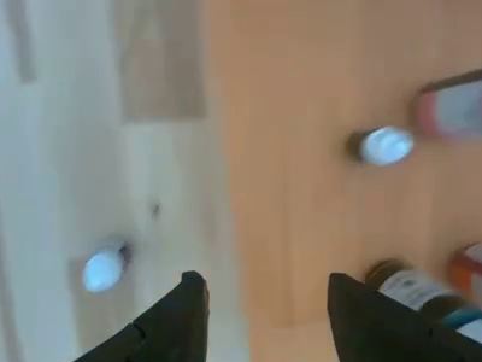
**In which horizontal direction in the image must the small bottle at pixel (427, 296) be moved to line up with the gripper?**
Left

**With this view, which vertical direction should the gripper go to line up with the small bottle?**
Down

